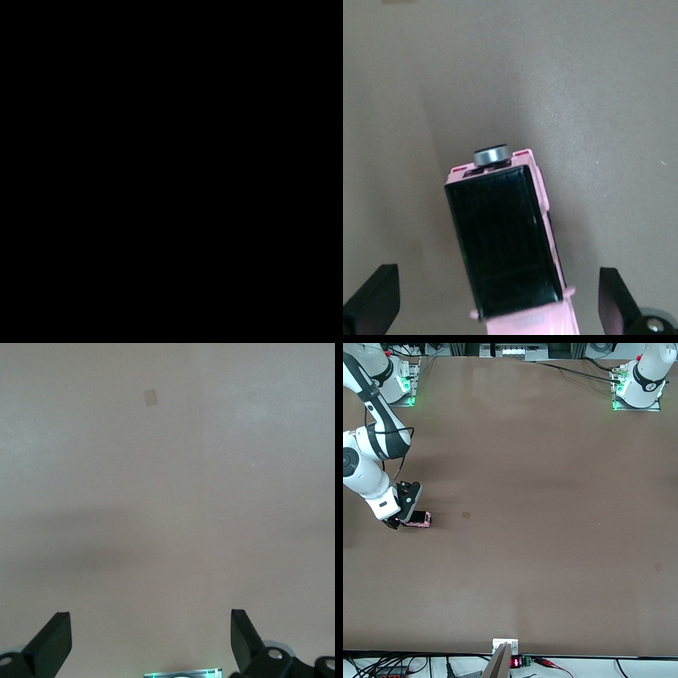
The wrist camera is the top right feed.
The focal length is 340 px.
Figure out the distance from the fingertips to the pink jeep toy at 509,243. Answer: 1.7 cm
